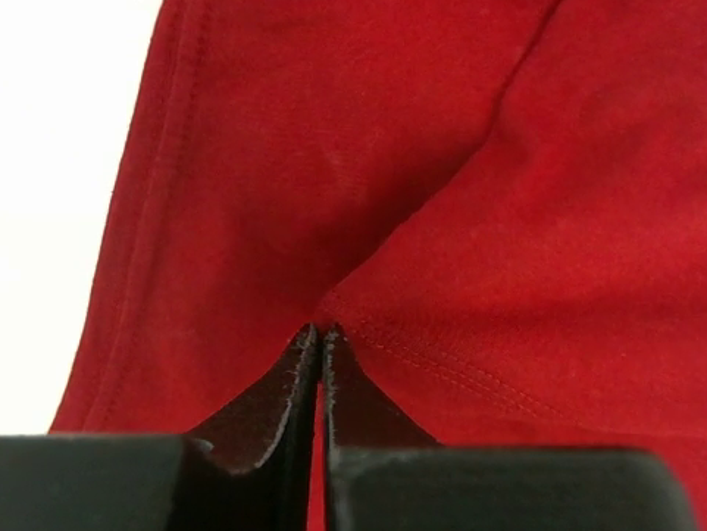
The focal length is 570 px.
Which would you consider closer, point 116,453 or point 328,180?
point 116,453

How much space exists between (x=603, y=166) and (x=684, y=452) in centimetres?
10.3

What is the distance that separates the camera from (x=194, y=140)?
0.156 meters

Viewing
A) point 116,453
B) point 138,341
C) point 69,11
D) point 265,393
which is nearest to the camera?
point 116,453

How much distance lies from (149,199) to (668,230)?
146 mm

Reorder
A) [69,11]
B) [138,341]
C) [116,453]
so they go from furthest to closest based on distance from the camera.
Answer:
[138,341]
[69,11]
[116,453]

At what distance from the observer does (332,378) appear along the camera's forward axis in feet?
0.360

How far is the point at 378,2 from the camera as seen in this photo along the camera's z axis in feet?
0.491

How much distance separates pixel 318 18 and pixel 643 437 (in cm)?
16.0

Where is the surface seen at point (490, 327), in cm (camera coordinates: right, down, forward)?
(3.8, 1.7, 16.0)

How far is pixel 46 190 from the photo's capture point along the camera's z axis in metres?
0.159

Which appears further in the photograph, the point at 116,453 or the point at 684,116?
the point at 684,116

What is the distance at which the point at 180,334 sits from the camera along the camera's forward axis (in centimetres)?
16.9

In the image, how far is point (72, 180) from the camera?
6.24 inches

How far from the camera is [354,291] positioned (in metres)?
0.161

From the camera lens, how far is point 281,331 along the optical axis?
0.171 meters

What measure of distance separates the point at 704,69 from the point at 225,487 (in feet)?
0.542

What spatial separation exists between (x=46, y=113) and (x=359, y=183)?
0.087m

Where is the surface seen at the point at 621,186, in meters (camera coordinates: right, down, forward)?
(0.073, -0.022, 0.158)

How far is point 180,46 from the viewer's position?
0.149 metres

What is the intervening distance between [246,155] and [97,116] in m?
0.041

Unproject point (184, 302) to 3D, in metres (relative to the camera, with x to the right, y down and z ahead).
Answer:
(-0.049, 0.011, 0.167)

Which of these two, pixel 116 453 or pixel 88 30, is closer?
pixel 116 453
